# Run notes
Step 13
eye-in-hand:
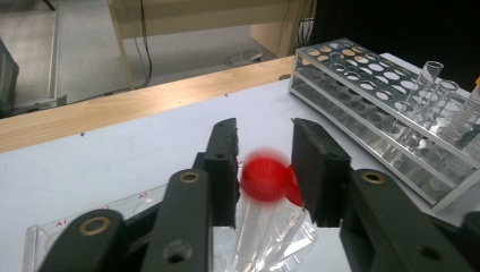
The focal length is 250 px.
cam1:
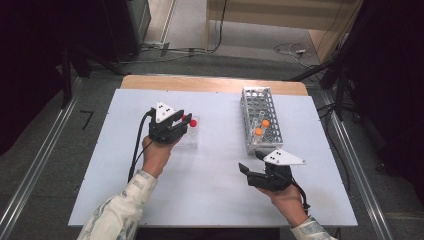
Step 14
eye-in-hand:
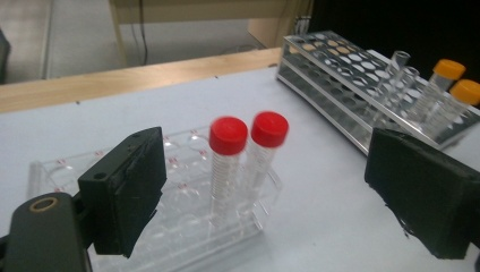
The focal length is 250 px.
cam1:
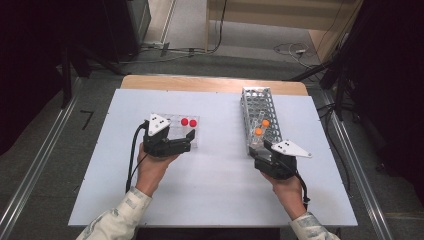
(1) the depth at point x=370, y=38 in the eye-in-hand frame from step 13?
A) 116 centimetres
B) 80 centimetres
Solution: A
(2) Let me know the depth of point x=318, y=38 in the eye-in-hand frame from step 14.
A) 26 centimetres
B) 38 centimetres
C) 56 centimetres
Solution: B
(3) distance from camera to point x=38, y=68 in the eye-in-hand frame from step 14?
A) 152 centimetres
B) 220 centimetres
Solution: A
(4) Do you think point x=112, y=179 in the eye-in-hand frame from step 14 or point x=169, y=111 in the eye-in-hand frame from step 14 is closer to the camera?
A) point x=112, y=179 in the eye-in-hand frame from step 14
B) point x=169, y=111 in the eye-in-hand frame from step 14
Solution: A
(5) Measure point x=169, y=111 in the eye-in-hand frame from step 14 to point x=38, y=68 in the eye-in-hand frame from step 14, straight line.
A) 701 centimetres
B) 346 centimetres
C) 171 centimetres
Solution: C
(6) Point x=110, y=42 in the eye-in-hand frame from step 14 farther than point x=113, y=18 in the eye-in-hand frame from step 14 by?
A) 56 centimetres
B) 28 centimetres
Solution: A
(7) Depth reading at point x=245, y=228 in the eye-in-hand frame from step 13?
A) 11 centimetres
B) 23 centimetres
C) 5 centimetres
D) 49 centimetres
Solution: A
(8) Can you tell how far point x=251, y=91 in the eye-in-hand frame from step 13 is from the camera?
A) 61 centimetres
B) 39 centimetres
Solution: B
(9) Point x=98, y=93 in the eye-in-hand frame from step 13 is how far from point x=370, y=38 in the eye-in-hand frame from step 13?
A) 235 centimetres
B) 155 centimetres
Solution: B
